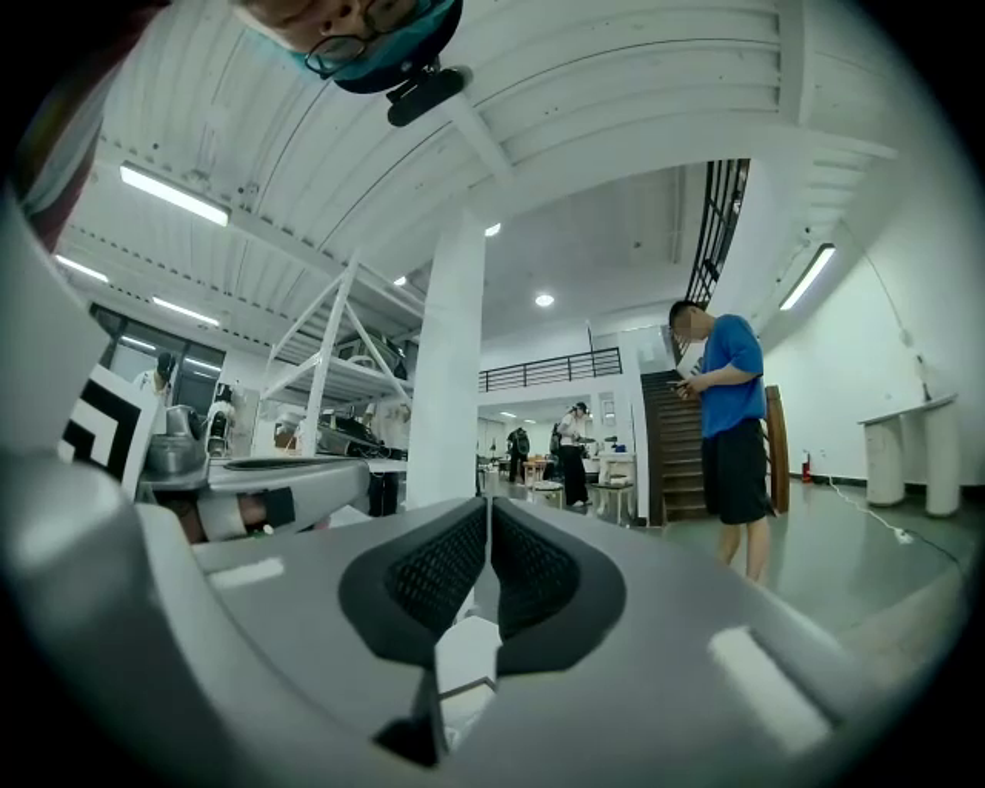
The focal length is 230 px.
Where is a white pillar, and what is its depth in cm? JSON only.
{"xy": [444, 387], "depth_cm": 100.1}
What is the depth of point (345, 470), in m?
0.119
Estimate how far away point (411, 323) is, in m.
1.396
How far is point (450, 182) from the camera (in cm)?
134.2
